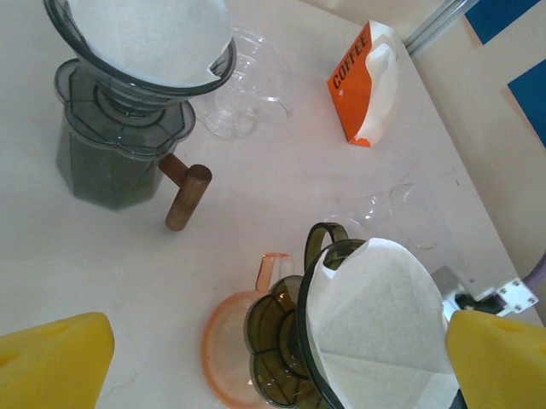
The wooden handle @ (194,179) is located one hundred eighty millimetres from the end effector's fingertips.
